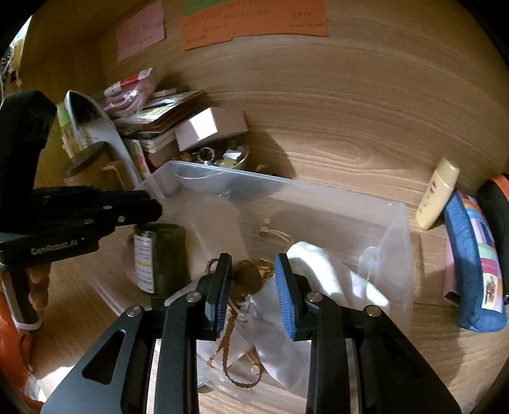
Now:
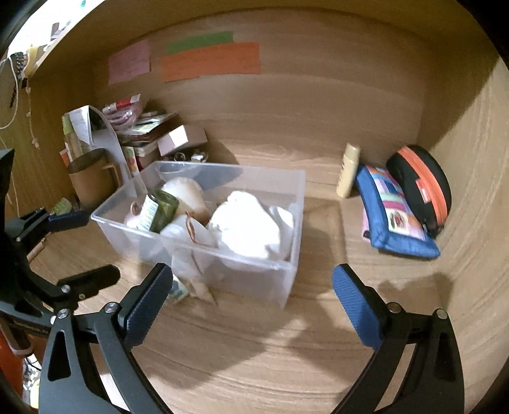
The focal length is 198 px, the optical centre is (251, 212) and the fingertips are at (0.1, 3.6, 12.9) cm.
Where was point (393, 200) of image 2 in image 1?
[489, 258]
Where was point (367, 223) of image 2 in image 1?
[455, 284]
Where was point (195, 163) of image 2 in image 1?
[229, 170]
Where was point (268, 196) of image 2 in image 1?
[340, 230]
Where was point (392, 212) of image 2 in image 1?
[488, 279]
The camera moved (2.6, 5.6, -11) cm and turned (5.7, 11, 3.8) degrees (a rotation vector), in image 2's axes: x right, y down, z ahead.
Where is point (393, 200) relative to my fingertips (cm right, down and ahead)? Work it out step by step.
Same point in image 1: (489, 258)
Lens distortion: too large to triangulate
Depth by eye: about 22.2 cm
Right of the camera: about 19.7 cm
Down from the camera: about -1.6 cm
Offset = (right, down, depth) - fingertips = (19.7, -1.6, 22.2) - (0.1, 3.6, 12.9) = (19.6, -5.2, 9.3) cm
Between the fingers? no
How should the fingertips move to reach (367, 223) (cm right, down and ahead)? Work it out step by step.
Same point in image 1: (455, 284)
Lens distortion: too large to triangulate
Depth by eye: about 25.7 cm
Right of the camera: about 17.3 cm
Down from the camera: about 1.7 cm
Offset = (right, down, depth) - fingertips = (17.3, 1.7, 25.7) - (0.1, 3.6, 12.9) = (17.2, -1.9, 12.8) cm
Between the fingers? no
